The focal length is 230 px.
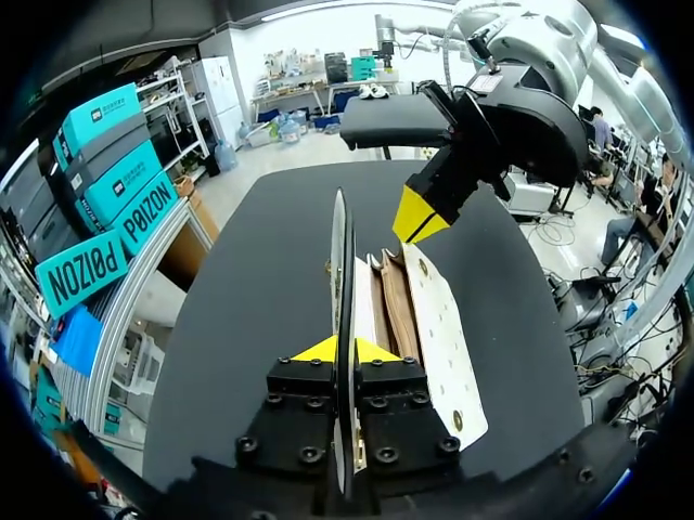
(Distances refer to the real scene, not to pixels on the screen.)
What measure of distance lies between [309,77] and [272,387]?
5122mm

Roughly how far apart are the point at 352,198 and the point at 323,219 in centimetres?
9.7

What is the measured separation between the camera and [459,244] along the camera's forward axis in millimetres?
396

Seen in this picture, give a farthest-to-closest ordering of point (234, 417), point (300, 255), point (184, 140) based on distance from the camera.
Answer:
point (184, 140) > point (300, 255) > point (234, 417)

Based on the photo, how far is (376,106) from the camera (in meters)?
1.29

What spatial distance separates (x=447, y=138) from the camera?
0.487ft

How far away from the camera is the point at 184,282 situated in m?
1.00

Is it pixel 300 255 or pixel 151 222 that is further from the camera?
pixel 151 222

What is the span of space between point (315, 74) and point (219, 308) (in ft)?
16.14

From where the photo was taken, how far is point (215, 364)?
0.29m

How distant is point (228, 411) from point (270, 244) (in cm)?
33.3

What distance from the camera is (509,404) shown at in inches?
7.76

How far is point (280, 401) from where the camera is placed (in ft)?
0.23

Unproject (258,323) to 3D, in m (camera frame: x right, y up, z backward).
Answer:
(-0.140, -0.103, -0.337)

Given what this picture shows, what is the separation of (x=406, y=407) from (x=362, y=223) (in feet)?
1.38

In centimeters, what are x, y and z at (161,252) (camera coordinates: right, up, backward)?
(-67.8, 2.0, -63.8)

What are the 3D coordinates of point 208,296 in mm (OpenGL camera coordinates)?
(-269, -74, -387)

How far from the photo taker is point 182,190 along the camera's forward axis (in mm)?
796

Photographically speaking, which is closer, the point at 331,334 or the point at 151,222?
the point at 331,334

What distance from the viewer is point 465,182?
15.9 centimetres

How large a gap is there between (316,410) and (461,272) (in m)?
0.35

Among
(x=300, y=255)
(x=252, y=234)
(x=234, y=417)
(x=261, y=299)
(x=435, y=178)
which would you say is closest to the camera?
(x=435, y=178)

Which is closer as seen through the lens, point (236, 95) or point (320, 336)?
point (320, 336)
